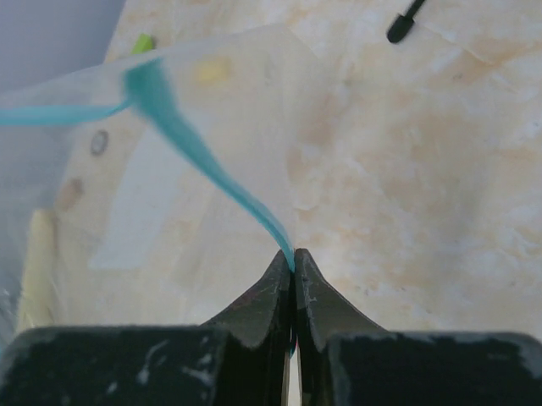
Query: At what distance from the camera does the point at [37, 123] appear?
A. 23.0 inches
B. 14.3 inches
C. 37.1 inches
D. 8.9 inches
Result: A
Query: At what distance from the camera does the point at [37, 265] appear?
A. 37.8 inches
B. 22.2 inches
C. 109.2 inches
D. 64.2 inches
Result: B
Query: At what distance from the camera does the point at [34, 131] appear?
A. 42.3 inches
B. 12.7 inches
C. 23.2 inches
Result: C
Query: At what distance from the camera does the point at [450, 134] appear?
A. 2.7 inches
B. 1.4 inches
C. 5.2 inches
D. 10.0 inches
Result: D
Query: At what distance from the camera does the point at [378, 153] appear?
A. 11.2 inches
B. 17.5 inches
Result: A
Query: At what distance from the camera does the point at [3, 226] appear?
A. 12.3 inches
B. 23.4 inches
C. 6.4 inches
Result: B
